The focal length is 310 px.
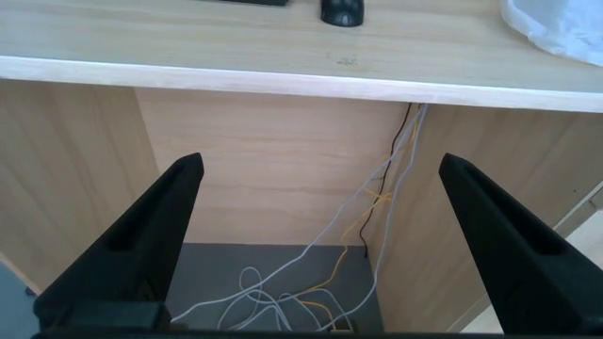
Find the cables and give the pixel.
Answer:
(311,292)

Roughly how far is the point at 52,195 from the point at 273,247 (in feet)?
2.702

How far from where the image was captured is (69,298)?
0.222ft

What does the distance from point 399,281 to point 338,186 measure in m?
0.343

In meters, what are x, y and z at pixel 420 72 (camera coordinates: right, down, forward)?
(0.095, -0.083, 0.252)

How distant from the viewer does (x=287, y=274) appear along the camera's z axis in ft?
3.822

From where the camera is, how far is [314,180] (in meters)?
1.011

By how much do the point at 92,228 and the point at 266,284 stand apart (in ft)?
2.149

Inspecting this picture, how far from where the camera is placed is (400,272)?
0.951 meters

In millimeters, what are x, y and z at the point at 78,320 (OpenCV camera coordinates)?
(-45, 29, 64)

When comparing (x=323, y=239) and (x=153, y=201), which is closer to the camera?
(x=153, y=201)

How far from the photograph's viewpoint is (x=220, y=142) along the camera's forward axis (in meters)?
0.882

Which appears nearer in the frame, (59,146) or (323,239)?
(59,146)

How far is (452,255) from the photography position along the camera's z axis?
2.282 feet

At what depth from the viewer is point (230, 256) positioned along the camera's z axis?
3.932 ft

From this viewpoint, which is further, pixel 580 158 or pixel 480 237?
pixel 580 158

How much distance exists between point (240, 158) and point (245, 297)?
510mm

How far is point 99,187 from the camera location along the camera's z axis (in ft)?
2.092
